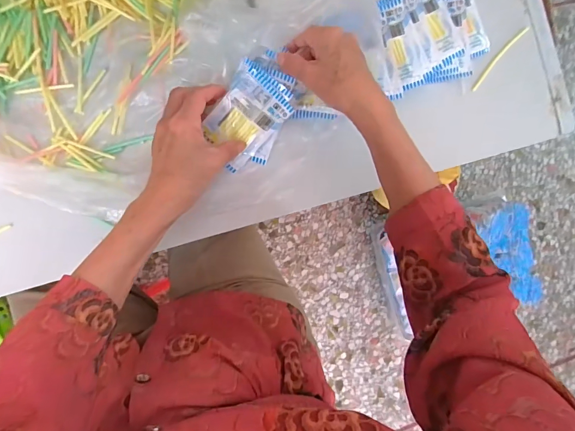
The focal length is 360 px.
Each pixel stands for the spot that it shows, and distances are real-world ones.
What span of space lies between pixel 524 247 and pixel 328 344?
68.7 cm

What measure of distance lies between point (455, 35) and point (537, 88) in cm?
16.8

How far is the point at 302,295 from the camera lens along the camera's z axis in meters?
1.124

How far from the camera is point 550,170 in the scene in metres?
1.372

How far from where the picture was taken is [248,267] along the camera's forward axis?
0.523 metres

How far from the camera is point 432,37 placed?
436 millimetres

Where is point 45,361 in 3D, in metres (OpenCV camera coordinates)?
(-0.174, 0.105, 0.257)

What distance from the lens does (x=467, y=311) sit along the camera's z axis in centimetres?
29.7

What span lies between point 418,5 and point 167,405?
524mm

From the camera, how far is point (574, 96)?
1404 mm

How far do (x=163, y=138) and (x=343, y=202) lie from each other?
2.869ft

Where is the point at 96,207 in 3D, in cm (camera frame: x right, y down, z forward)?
(-19.3, -0.8, 35.8)

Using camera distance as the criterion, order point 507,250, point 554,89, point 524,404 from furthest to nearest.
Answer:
1. point 507,250
2. point 554,89
3. point 524,404

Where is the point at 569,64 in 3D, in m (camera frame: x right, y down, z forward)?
(1.110, -0.595, 1.387)

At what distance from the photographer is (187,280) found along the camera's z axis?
1.739ft

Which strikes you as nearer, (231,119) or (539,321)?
(231,119)

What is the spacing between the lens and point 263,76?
37.7 cm

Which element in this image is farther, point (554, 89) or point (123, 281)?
point (554, 89)

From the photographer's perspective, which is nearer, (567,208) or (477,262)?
(477,262)

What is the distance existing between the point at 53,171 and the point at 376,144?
321mm

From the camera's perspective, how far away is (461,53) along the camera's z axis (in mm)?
451

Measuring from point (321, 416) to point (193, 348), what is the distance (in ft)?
0.648

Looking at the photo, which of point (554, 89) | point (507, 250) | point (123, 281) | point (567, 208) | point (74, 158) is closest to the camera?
point (123, 281)
